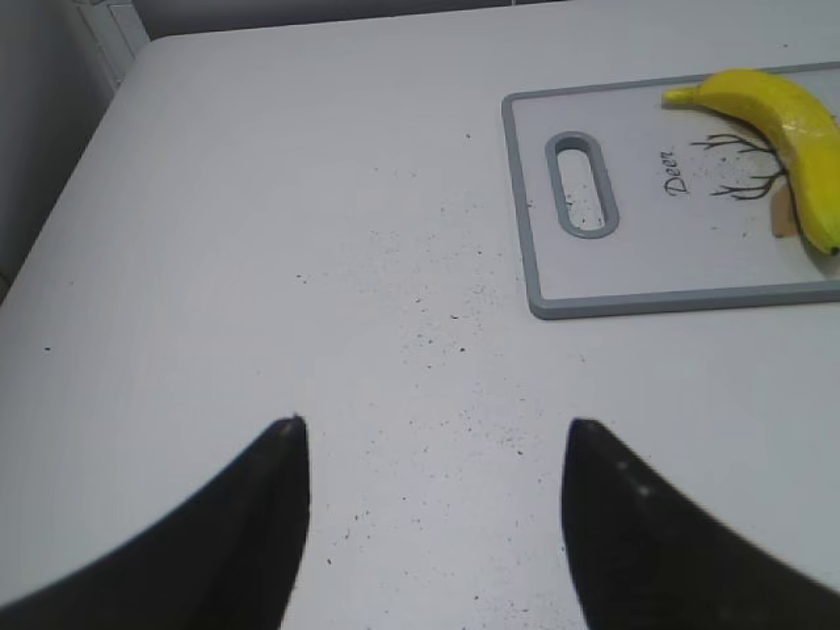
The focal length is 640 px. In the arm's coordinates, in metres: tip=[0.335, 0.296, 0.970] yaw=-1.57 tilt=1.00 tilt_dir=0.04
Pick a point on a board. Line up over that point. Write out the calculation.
Board: pixel (656, 299)
Where the gripper would land: below the image
Gap right in the image ~ 0.127 m
Gap up in the image ~ 0.189 m
Image right, in the arm's axes = (cos(yaw), sin(yaw)) = (cos(-1.57), sin(-1.57)) = (0.001, -1.000)
Image up, in the arm's axes = (-sin(yaw), cos(yaw)) = (1.000, 0.001)
Move = gap right * image right + gap up * image up = 0.127 * (0.001, -1.000) + 0.189 * (1.000, 0.001) = (0.189, -0.127) m
Target = tip + move = (0.335, 0.296) + (0.189, -0.127) = (0.524, 0.169) m
Distance to move = sqrt(0.189**2 + (-0.127)**2) = 0.228 m
Already lined up (within 0.02 m)? 0.228 >= 0.02, so no
